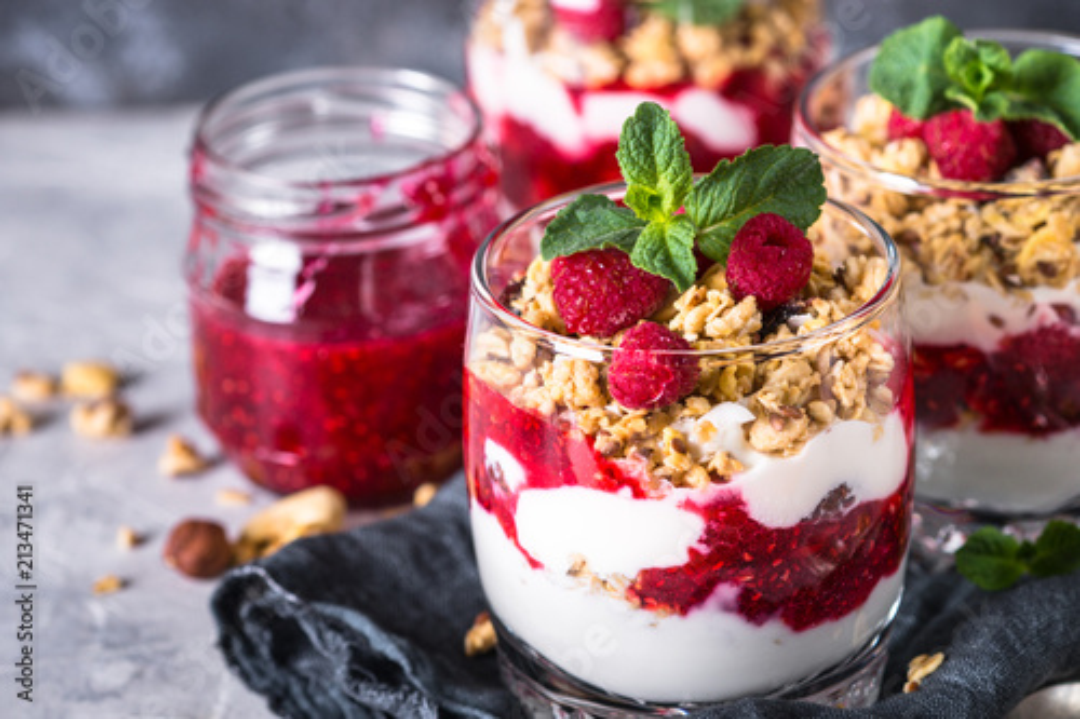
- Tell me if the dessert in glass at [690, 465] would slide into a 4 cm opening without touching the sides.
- No
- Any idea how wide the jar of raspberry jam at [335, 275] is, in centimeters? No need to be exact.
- ~6 cm
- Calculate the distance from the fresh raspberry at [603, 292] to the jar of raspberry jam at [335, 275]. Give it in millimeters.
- ~117 mm
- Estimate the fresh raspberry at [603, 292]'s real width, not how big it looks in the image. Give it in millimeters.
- ~19 mm
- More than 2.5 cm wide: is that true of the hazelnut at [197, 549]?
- No
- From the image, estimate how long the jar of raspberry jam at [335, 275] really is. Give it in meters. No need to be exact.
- ~0.09 m
